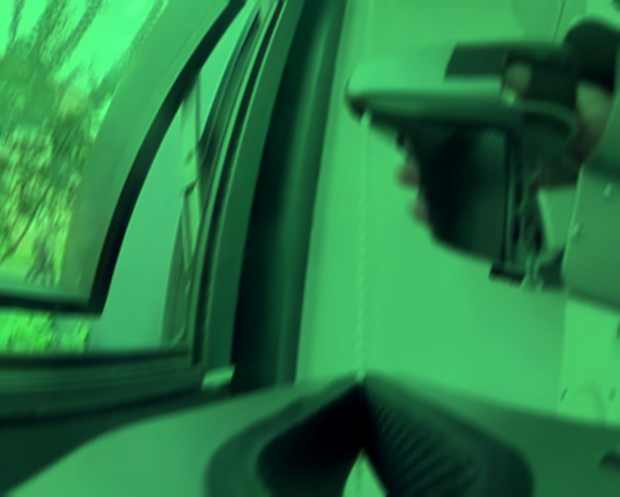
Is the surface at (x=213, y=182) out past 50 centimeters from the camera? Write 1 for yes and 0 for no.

0

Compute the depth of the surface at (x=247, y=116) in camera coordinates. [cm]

About 23.5 centimeters.

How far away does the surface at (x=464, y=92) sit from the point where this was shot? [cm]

About 9.1 centimeters.

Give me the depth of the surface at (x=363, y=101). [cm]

About 12.3 centimeters.

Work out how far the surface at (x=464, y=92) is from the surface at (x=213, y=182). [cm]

About 20.6 centimeters.

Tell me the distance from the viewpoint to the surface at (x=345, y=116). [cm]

About 28.9 centimeters.

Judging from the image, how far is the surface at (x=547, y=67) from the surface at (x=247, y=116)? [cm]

About 22.8 centimeters.

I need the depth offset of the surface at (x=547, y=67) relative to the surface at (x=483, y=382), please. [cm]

About -9.7 centimeters.

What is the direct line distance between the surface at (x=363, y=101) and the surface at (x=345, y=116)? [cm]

About 18.3 centimeters.

